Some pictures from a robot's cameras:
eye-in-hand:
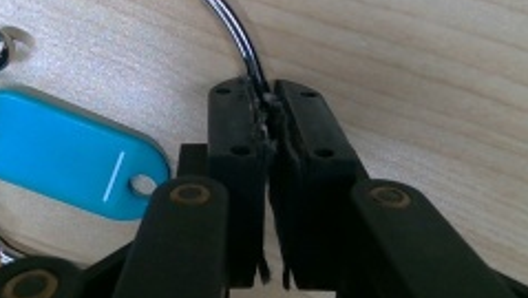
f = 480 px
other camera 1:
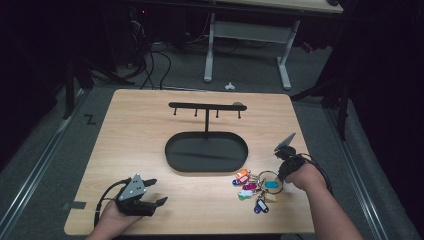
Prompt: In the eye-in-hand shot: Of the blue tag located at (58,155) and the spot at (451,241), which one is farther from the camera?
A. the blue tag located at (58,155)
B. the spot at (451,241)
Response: A. the blue tag located at (58,155)

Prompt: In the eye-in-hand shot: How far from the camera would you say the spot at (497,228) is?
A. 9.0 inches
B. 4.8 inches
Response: B. 4.8 inches

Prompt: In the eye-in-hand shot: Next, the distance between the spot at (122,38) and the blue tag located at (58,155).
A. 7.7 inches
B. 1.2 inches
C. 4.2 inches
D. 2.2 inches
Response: B. 1.2 inches

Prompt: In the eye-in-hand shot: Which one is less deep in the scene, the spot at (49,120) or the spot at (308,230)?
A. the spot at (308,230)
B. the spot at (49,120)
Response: A. the spot at (308,230)

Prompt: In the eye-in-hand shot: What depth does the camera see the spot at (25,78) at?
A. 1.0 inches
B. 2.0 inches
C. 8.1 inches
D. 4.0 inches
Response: D. 4.0 inches

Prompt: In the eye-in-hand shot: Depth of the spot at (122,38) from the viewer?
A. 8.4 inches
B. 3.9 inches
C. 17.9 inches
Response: B. 3.9 inches

